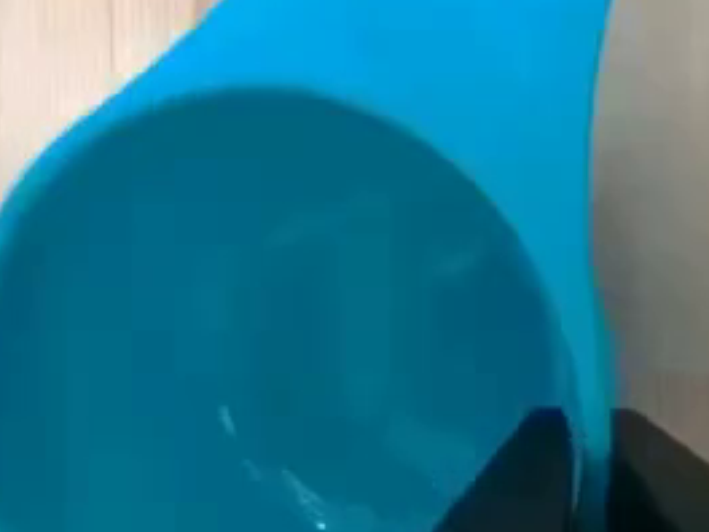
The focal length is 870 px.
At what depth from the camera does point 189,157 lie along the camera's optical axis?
4.87 inches

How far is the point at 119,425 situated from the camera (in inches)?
5.35

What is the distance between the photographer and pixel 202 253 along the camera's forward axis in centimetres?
13.9

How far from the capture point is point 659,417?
136 mm

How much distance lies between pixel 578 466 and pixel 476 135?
3.8 centimetres

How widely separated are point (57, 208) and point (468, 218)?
0.186ft

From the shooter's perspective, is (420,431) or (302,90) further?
(420,431)

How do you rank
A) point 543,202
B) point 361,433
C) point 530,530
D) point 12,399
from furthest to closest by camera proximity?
point 361,433 → point 12,399 → point 543,202 → point 530,530

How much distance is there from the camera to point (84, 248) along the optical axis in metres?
0.126

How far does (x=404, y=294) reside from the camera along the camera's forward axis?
0.467 ft

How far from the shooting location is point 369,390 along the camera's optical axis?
0.478 ft

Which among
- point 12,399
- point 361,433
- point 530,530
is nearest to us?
point 530,530

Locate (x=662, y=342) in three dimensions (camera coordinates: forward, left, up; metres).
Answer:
(0.135, -0.050, -0.012)

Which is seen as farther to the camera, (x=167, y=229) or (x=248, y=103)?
(x=167, y=229)

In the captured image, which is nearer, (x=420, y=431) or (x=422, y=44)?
(x=422, y=44)

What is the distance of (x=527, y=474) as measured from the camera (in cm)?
8.2

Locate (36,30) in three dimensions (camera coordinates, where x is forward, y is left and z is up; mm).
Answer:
(210, 69, 52)

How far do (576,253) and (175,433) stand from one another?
0.244ft

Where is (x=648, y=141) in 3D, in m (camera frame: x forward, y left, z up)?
(0.133, -0.047, 0.020)

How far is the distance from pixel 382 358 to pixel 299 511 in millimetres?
29

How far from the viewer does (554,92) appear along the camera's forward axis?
9.5 centimetres
